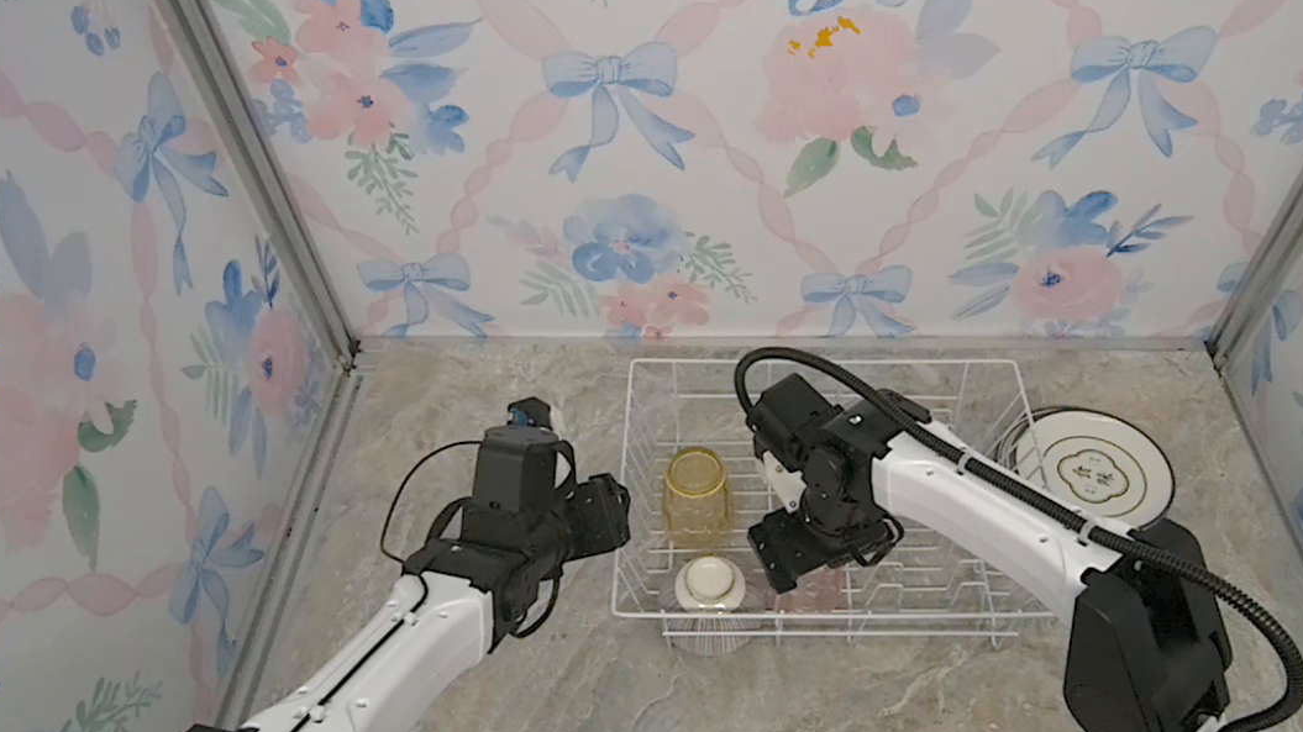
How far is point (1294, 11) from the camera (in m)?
0.923
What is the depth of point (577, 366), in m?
1.205
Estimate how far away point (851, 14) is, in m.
0.932
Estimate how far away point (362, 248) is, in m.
1.151
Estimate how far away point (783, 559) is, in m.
0.830
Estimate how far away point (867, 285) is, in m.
1.203
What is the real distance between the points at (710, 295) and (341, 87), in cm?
48.9
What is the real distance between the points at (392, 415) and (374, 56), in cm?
42.3
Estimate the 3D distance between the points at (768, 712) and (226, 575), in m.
0.597
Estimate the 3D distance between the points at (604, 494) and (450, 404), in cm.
44.9
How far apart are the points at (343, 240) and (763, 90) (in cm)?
54.9
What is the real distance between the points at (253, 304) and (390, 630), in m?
0.670
